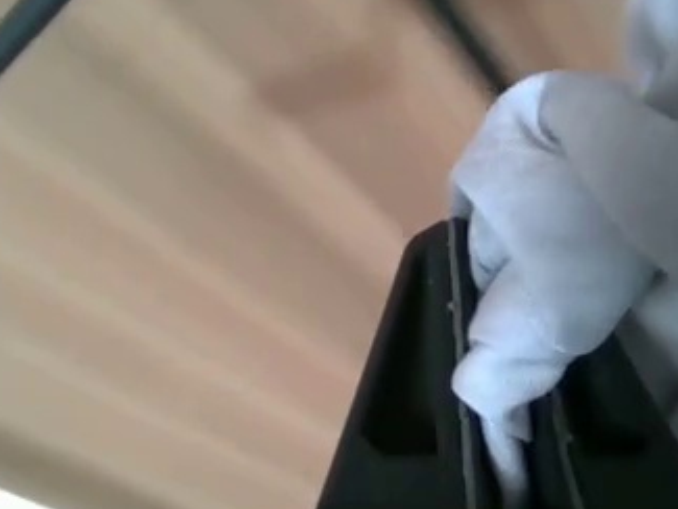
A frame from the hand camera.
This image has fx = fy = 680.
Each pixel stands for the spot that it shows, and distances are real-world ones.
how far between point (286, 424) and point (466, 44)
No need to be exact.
About 34 inches.
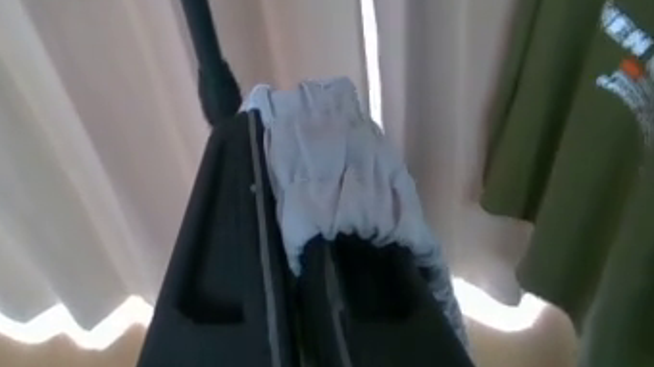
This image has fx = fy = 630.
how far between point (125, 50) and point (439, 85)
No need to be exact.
About 14 inches.
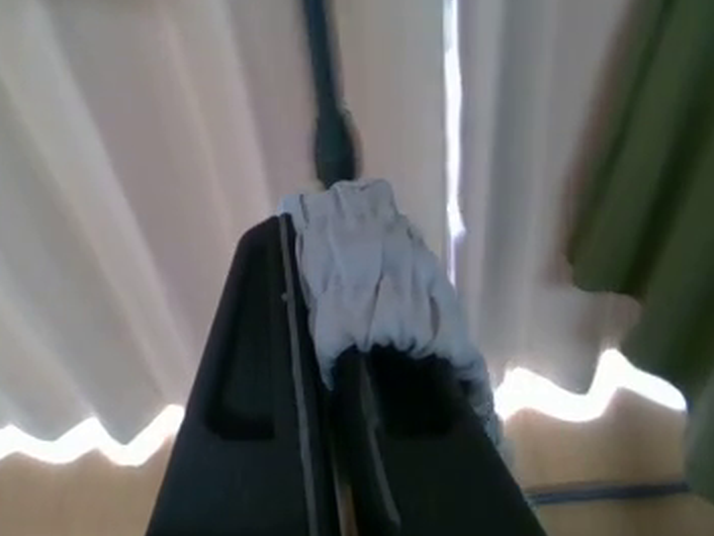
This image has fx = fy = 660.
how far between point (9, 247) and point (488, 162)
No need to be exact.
About 23 inches.
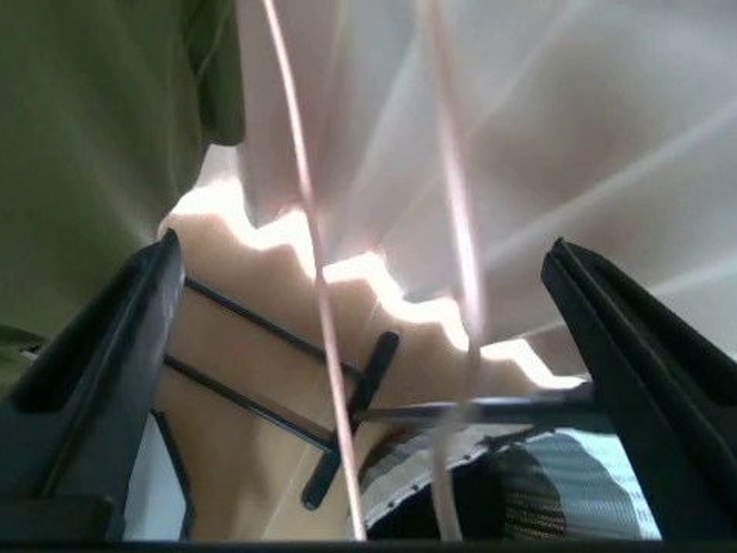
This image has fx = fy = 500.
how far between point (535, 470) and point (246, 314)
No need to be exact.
About 25 inches.
